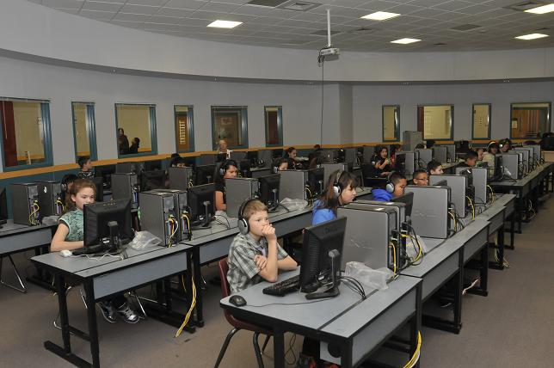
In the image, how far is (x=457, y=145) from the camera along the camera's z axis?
1296 cm

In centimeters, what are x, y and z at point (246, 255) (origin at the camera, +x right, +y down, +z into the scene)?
(-18, 43, 280)

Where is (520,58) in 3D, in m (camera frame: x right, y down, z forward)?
(6.62, -3.40, 12.69)

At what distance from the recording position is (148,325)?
3.99 m

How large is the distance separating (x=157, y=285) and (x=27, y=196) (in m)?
1.81

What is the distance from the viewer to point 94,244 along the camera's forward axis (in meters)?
3.44

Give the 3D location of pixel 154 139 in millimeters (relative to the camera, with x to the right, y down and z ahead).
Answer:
(-2739, -990, 10438)

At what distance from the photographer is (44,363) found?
3.43 m

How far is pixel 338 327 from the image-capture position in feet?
7.11

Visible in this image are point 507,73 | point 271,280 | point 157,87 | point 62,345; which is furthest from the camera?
point 507,73

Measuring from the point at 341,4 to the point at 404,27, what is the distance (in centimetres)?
260

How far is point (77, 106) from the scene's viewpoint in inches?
354

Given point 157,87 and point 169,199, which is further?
point 157,87

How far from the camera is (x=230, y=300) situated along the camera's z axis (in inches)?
99.7

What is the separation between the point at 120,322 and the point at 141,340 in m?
0.45

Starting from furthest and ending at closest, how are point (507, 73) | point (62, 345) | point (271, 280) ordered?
point (507, 73)
point (62, 345)
point (271, 280)

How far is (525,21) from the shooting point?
9.13 metres

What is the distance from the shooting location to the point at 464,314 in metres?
4.06

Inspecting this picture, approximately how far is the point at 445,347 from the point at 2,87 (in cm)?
719

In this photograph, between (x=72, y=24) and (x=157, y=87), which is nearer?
(x=72, y=24)

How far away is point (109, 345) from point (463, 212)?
329 centimetres

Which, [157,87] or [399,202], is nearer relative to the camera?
[399,202]

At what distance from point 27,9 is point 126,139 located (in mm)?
3726
